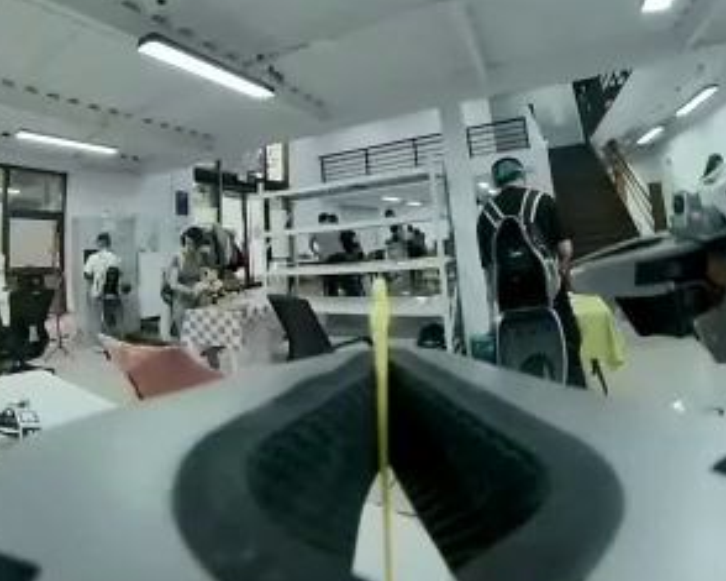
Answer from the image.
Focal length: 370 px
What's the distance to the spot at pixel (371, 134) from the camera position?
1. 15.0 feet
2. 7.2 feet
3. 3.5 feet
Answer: 1.
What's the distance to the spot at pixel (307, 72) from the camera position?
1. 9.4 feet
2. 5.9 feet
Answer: 1.
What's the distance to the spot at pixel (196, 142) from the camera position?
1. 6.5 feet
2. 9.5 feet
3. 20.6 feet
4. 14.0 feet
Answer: 4.
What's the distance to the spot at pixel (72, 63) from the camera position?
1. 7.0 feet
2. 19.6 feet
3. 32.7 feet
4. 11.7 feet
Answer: 1.
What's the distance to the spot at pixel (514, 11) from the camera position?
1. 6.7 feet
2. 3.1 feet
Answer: 1.
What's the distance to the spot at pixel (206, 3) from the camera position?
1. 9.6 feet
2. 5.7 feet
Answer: 2.
